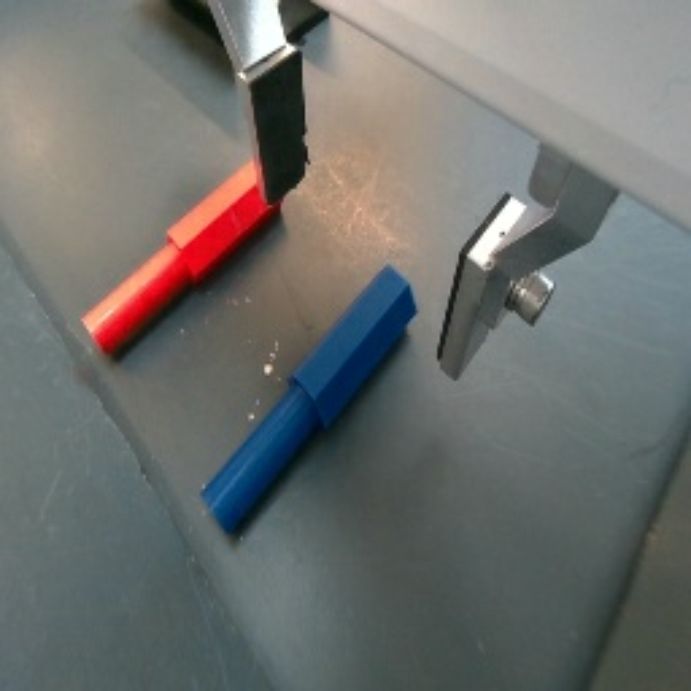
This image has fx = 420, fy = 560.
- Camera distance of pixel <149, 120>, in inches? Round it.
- Roughly 10 in.
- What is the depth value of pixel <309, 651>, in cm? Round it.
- Roughly 14 cm.
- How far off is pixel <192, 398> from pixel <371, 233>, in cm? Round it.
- Roughly 10 cm.
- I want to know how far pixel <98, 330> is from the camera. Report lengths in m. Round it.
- Roughly 0.17 m.
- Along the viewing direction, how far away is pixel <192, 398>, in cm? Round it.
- Roughly 18 cm.
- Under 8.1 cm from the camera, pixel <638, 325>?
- No.
